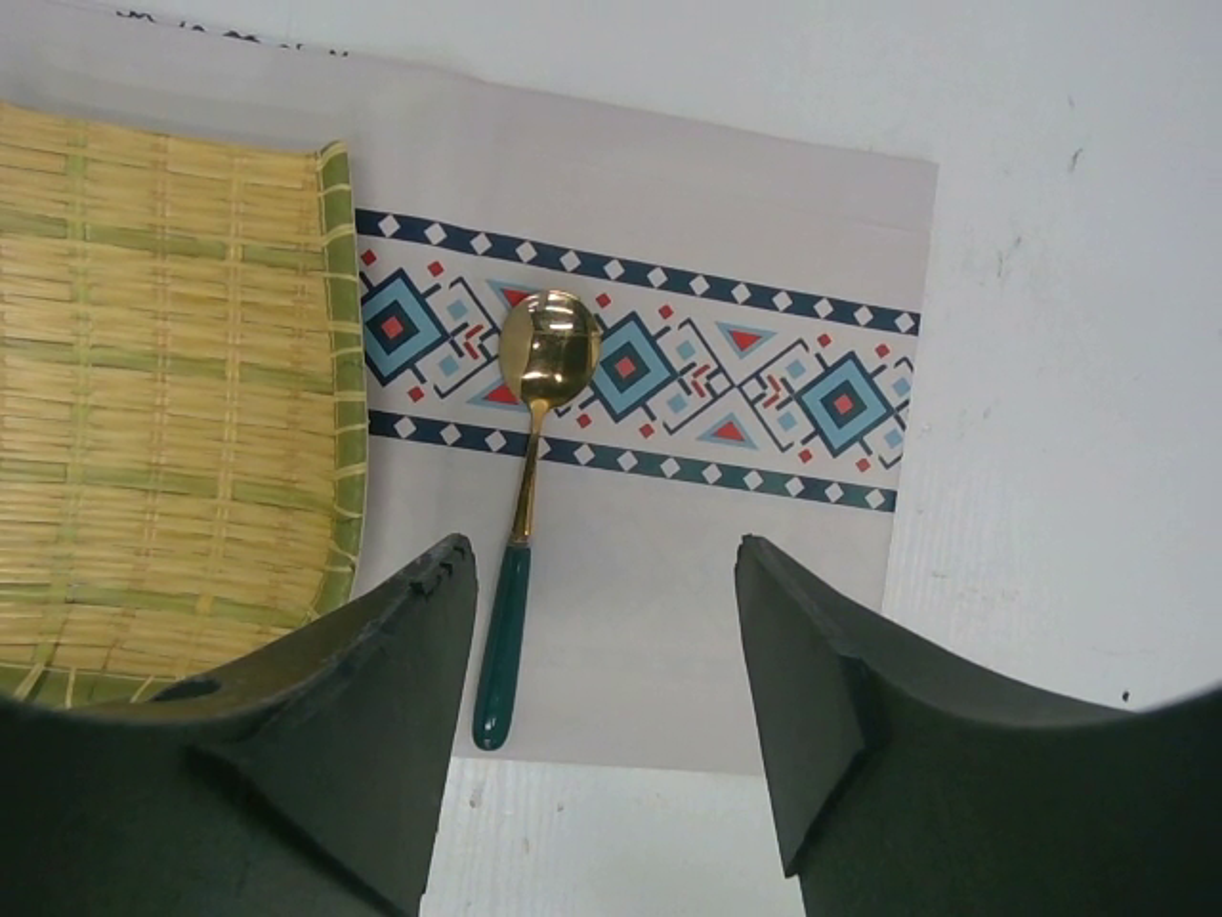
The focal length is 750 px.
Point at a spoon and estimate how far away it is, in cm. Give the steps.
Location: (548, 335)
Edges: (482, 747), (558, 291)
Apparent size = √((558 − 482)² + (747 − 291)²) = 462 px
True size ≈ 18.5 cm
Depth = focal length × true size / apparent size = 750 × 18.5 / 462 = 30.0 cm
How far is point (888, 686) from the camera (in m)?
0.076
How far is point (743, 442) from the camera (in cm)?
31.9
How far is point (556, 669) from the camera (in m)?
0.313
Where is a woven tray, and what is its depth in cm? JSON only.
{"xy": [184, 373], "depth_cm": 27.9}
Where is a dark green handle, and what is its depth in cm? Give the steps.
Location: (503, 650)
Edges: (488, 750), (517, 546)
Apparent size = √((517 − 488)² + (750 − 546)²) = 206 px
True size ≈ 8.5 cm
Depth = focal length × true size / apparent size = 750 × 8.5 / 206 = 30.9 cm
